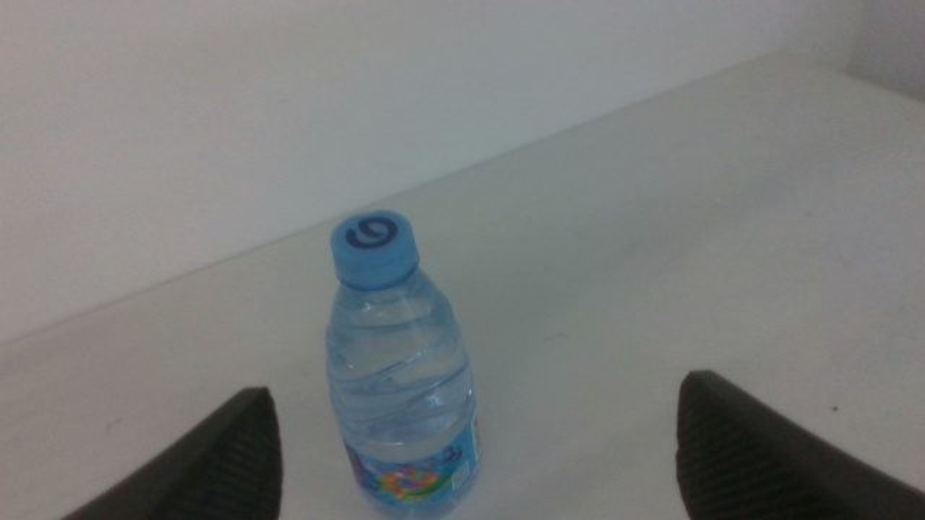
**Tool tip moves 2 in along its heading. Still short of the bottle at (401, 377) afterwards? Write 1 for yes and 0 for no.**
1

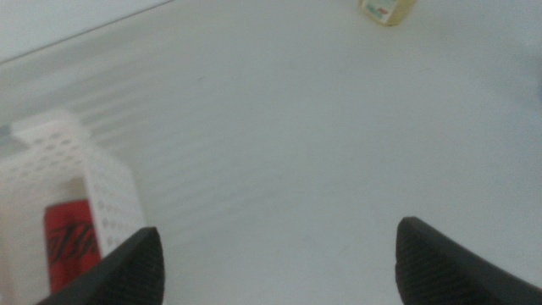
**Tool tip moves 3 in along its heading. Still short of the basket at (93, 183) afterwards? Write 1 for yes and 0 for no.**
1

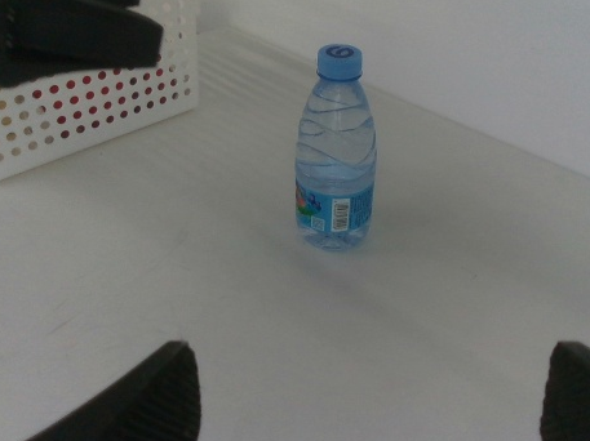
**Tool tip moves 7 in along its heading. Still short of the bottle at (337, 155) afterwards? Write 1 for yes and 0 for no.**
1

